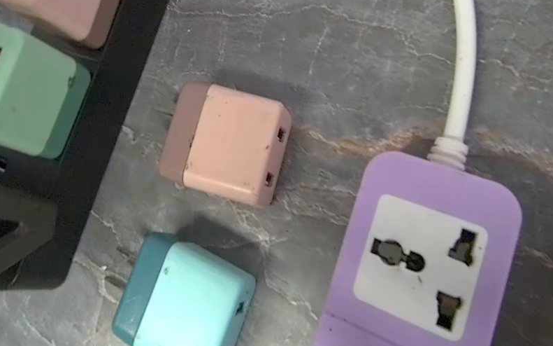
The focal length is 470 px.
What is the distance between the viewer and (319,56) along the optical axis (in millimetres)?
212

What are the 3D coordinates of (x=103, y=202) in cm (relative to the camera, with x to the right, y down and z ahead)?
(-8.6, 1.3, 22.9)

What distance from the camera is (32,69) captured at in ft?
0.548

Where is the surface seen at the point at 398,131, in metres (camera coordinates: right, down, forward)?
(0.049, -0.017, 0.199)

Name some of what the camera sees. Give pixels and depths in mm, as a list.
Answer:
- black strip [120, 118]: 216 mm
- loose teal plug [188, 316]: 182 mm
- green plug [15, 90]: 164 mm
- purple strip [386, 333]: 161 mm
- loose pink plug [228, 144]: 188 mm

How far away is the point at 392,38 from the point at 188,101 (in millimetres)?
91

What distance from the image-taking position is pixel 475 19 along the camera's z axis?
190mm

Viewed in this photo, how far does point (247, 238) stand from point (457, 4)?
0.125m

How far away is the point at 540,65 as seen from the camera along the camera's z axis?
189 millimetres

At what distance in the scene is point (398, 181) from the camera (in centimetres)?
16.6

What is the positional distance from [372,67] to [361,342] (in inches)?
4.08

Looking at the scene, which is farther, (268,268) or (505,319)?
(268,268)

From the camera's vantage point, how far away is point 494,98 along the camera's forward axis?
0.629 ft

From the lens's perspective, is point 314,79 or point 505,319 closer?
point 505,319

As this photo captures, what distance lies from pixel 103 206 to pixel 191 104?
74 millimetres

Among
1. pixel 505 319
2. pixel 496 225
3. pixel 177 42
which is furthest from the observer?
pixel 177 42

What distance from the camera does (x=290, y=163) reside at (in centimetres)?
20.8

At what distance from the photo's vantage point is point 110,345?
0.712 feet
